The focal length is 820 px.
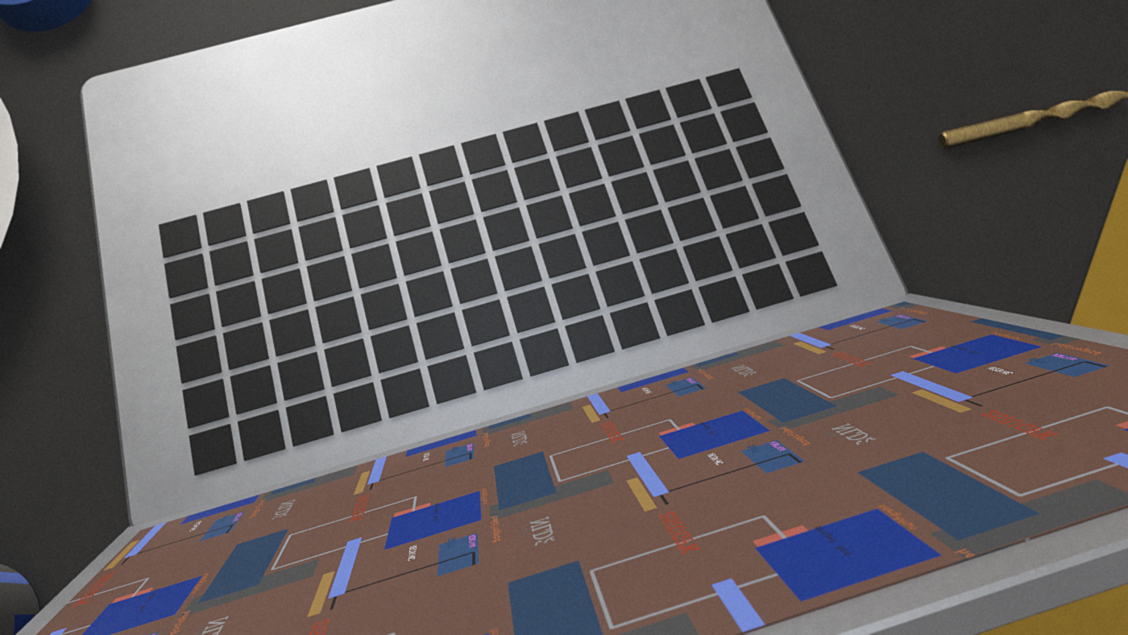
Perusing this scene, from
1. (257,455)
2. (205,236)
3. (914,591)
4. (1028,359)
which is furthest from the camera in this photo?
(205,236)

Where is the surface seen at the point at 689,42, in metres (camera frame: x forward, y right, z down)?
(0.378, 0.058, -0.126)

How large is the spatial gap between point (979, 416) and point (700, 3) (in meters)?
0.256

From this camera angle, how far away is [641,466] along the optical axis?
0.226 m

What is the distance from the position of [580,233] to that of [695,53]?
0.344 ft

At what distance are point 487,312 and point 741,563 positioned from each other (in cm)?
19.1

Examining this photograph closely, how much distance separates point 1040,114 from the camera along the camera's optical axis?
1.203 feet

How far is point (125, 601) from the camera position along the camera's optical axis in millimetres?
232

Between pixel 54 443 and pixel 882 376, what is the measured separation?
31.4 cm

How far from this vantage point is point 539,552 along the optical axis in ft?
0.625

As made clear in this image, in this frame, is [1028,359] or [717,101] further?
[717,101]

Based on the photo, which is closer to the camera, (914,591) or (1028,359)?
(914,591)

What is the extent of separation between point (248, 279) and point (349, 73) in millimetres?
107

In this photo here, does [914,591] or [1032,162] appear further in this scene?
[1032,162]

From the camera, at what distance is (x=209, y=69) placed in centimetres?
37.8

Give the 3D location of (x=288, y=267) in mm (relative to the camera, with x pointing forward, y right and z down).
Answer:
(343, -115, -21)

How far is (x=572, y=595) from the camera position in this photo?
167mm

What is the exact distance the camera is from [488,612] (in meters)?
0.169

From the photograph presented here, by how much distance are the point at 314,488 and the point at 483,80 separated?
0.194 m

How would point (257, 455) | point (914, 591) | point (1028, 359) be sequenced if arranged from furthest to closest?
point (257, 455), point (1028, 359), point (914, 591)

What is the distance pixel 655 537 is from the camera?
0.182 m

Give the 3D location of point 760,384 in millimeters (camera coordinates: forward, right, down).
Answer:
(268, 64, 22)

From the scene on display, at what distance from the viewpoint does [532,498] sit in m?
0.225
